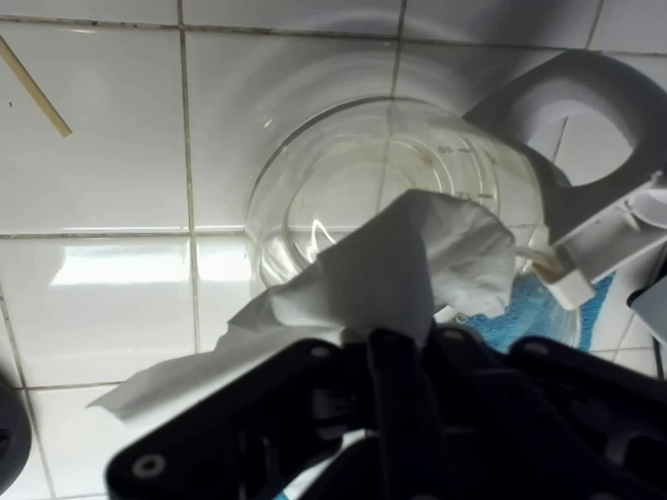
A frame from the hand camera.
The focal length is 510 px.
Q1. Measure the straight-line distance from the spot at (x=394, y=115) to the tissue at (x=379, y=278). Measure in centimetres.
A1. Best guess: 16.8 cm.

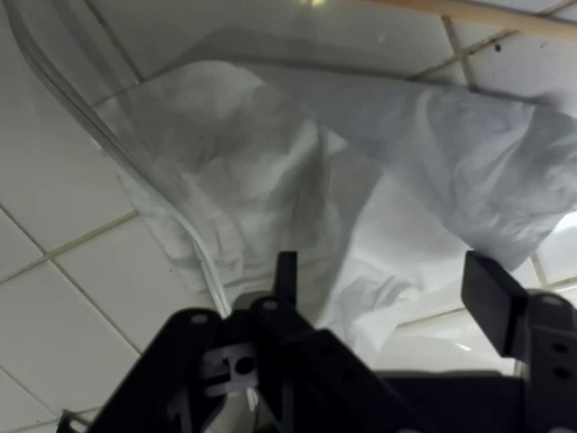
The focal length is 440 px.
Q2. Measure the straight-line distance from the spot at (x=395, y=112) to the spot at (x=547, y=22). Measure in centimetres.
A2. Best guess: 5.5 cm.

